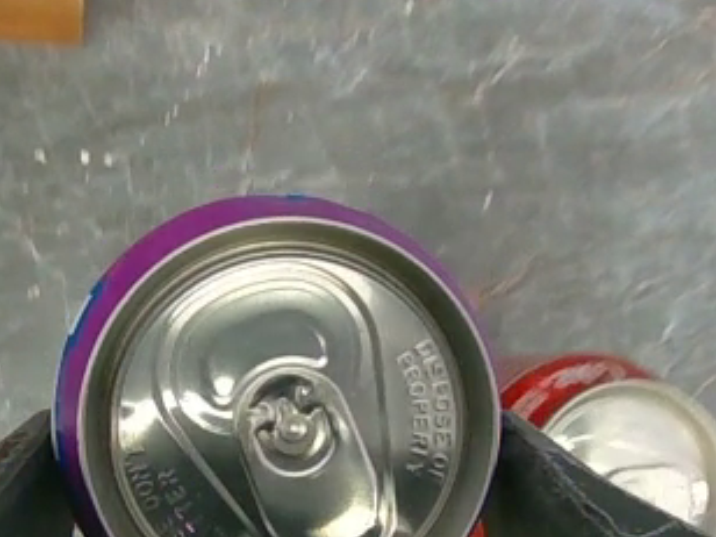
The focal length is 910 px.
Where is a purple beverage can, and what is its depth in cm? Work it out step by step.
Position in the image: (280, 396)
Edge pixels: (54, 418), (498, 418)
Apparent size = 498 - 54 = 444 px
Physical size ≈ 5.9 cm
Depth = focal length × physical size / apparent size = 910 × 5.9 / 444 = 12.1 cm
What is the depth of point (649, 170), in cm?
32.8
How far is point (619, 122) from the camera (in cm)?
32.5
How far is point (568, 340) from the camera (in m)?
0.320
